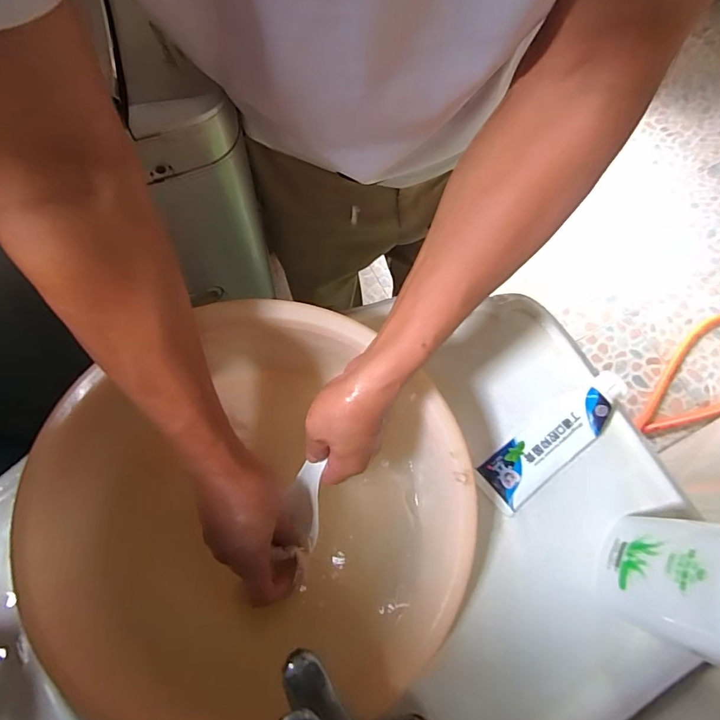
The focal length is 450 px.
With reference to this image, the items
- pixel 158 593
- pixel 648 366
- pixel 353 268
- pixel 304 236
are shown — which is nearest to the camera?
pixel 158 593

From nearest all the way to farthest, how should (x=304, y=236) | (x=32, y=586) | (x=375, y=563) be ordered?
(x=32, y=586)
(x=375, y=563)
(x=304, y=236)

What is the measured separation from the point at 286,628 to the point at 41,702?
0.22 metres

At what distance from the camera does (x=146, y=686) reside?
1.260 ft

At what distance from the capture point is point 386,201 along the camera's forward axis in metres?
0.54

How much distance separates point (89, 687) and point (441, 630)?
285 millimetres

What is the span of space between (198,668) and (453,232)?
1.377ft

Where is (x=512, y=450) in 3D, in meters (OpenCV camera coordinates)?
(0.151, 0.089, 0.466)

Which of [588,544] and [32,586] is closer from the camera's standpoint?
[32,586]

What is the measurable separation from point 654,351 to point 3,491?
4.961ft

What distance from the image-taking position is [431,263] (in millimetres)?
314

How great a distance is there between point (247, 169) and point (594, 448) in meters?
0.48

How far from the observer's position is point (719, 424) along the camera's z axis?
1.30 metres

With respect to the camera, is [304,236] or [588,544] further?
[304,236]

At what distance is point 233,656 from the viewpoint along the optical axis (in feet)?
1.37

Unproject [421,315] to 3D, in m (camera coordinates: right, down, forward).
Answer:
(0.042, -0.033, 0.318)

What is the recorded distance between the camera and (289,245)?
0.63m

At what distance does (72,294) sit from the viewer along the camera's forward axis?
0.26 m

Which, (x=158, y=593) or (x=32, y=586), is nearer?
(x=32, y=586)

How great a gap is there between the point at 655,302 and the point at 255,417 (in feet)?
4.63

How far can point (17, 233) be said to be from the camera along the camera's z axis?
0.23 metres

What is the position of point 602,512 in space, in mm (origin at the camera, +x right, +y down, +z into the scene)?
(239, 148, 468)

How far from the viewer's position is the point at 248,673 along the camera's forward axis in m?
0.42
